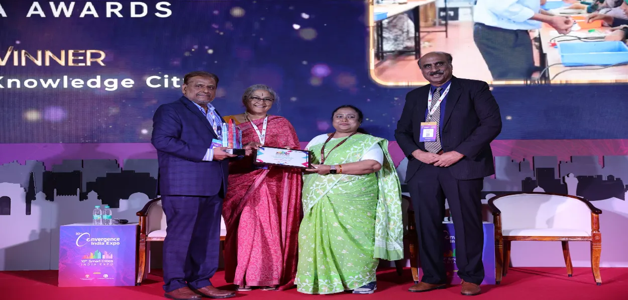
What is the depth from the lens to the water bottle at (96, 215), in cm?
441.4
